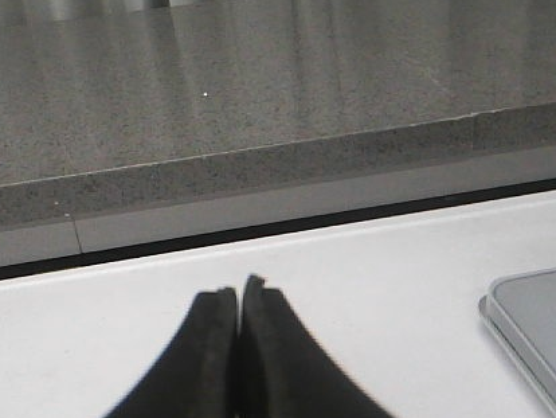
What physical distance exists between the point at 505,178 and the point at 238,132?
0.262m

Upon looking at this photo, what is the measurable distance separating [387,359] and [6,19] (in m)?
0.943

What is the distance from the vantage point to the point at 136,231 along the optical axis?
603 mm

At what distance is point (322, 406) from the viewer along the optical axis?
8.0 centimetres

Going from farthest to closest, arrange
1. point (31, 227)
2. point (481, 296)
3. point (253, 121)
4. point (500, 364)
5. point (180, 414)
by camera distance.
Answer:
point (253, 121)
point (31, 227)
point (481, 296)
point (500, 364)
point (180, 414)

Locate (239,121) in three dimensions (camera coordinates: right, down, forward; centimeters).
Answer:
(-3.7, -8.5, 63.5)

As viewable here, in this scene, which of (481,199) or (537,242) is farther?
(481,199)

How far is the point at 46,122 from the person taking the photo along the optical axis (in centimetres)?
67.7

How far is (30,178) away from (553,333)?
425 millimetres

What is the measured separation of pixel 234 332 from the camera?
0.109 metres

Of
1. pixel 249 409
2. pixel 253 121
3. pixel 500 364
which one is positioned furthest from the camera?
pixel 253 121

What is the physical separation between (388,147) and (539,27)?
345 mm

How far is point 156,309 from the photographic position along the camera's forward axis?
547mm

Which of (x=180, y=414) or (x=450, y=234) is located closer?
(x=180, y=414)

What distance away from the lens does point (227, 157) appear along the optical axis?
1.900ft

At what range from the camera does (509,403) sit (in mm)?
443

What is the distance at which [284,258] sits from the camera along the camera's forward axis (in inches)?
23.56

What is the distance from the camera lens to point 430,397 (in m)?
0.452

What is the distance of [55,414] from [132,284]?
0.477 ft

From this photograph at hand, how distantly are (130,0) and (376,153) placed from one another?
692 millimetres

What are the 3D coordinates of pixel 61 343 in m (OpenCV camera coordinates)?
(-0.172, 0.106, 0.520)

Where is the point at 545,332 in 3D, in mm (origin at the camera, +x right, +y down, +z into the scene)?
(172, 79, 444)

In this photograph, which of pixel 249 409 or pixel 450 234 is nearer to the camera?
pixel 249 409
